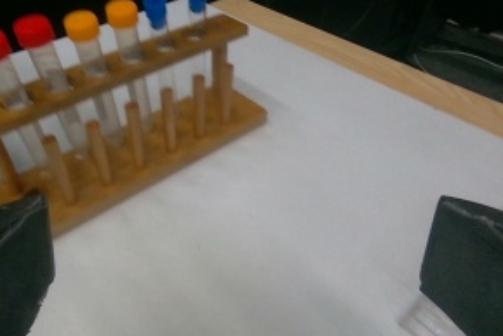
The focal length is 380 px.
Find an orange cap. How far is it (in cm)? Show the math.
Location: (82, 20)
Opposite edges: (65, 26), (98, 26)
Apparent size = 98 - 65 = 33 px
Real size ≈ 2.0 cm
Distance from the camera = focal length · real size / apparent size = 380 · 2.0 / 33 = 23.0 cm
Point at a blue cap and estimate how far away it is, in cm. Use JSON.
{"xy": [197, 6], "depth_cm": 29.4}
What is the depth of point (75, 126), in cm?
28.3
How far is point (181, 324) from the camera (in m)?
0.229
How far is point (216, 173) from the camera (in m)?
0.320
